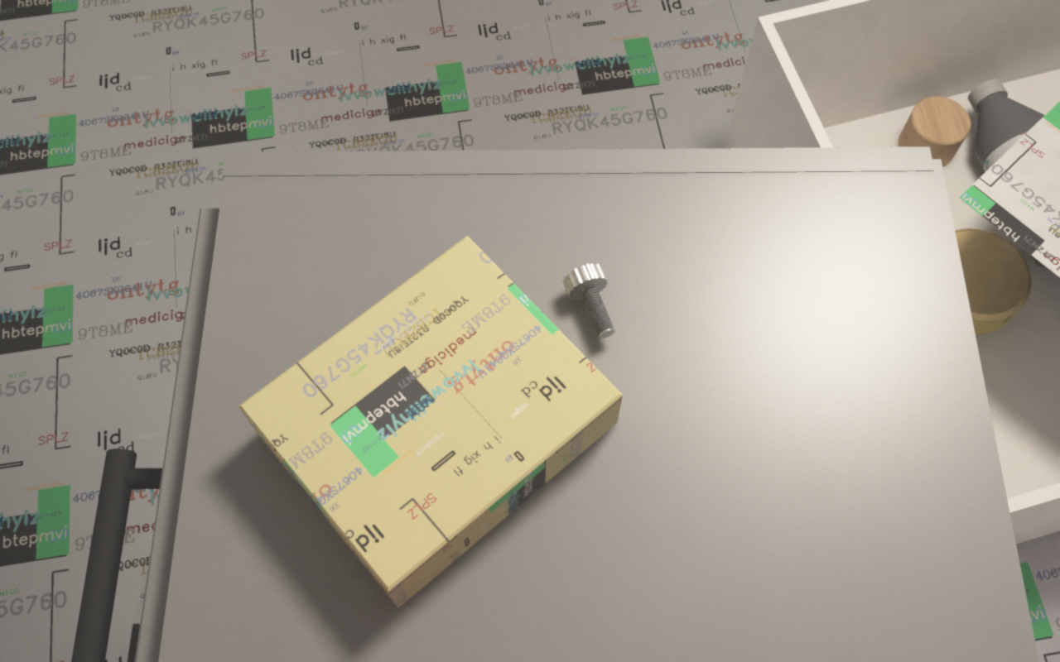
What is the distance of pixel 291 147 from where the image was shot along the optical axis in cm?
97.2

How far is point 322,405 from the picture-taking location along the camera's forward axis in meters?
0.331

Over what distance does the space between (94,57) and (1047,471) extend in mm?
907

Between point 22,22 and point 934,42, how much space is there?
83.5 cm

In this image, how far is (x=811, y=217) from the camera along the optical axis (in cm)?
38.8

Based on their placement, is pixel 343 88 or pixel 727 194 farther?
pixel 343 88

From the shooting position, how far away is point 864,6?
82.6 centimetres

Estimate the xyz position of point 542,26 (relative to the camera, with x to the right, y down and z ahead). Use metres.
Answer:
(0.011, -0.290, 1.028)

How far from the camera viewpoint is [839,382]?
361mm

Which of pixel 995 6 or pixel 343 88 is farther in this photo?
pixel 343 88

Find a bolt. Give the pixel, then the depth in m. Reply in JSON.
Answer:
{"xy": [589, 290], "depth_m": 0.366}

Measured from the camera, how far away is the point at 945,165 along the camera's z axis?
3.121ft

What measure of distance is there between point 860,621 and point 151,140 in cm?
82.7

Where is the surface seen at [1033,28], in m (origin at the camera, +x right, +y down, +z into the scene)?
(0.431, -0.259, 0.923)

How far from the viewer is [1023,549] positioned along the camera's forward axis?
0.815 m

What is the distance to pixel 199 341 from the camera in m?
0.383

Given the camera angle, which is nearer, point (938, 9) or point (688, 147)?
point (938, 9)

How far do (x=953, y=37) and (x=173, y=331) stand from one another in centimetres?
69.3
